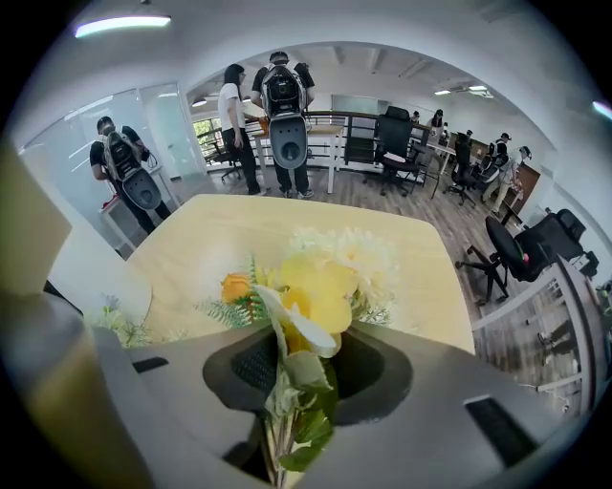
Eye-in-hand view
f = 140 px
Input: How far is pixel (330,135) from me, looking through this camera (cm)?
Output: ~138 cm
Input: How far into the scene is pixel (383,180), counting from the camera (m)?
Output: ~2.12 m
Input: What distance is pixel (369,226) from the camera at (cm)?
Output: ~25 cm
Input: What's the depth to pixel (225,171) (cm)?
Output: ~312 cm
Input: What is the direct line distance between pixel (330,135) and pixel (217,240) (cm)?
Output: ~173 cm
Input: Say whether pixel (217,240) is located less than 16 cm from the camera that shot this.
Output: No
